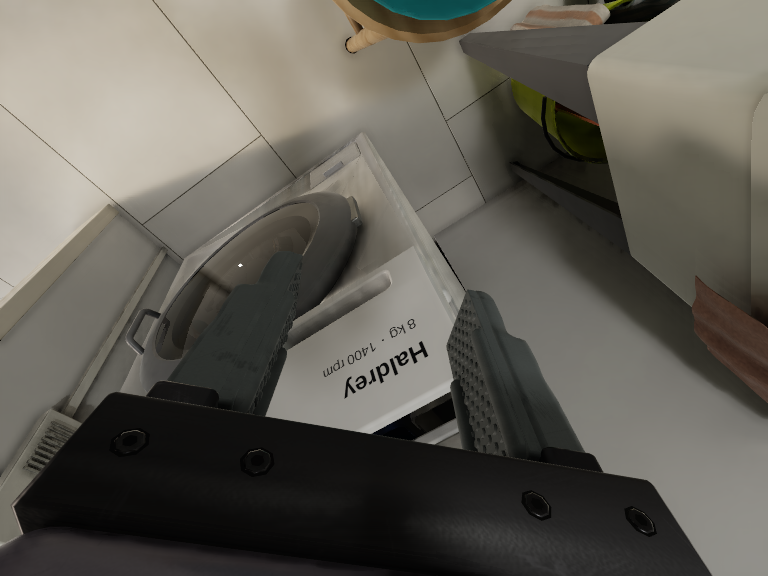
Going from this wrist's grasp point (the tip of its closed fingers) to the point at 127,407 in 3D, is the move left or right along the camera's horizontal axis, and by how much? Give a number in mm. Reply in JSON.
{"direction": "left", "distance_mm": 37}

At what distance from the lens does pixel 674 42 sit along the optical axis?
413 millimetres

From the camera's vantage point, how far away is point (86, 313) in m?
0.759

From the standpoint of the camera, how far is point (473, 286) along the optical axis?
0.941 m

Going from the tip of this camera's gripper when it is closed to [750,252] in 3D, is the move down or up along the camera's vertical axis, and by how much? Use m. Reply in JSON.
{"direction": "up", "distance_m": 0.042}

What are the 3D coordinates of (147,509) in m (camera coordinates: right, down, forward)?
(-0.029, 0.027, 0.048)

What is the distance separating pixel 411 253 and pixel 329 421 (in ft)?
0.526

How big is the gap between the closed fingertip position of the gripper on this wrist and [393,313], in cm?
16.8

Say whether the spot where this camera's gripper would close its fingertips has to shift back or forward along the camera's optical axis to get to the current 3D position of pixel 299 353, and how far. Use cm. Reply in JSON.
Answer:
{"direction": "forward", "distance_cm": 19.5}

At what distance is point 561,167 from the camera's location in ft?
3.498

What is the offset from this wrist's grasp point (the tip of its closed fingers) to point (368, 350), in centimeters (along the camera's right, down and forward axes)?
(-1.0, 4.4, 15.9)

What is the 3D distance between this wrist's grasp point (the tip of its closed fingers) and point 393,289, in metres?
0.182

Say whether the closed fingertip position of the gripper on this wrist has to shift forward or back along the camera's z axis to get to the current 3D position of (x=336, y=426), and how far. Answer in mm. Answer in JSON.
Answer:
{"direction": "forward", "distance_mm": 136}

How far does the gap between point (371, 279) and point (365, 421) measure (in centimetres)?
13.5

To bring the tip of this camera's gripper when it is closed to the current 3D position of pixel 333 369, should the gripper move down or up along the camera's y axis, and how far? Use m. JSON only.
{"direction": "down", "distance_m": 0.061}

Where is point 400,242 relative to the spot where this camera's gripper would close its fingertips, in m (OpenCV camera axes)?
(0.024, -0.066, 0.363)

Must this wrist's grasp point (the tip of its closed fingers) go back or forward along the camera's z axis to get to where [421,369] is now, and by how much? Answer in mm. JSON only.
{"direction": "forward", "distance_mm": 127}

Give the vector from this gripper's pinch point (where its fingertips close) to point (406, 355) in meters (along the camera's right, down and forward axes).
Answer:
(0.019, 0.045, 0.138)

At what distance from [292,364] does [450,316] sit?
0.486 ft

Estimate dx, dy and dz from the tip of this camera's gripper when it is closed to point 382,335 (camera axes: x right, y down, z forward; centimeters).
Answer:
(0.1, 3.2, 16.0)
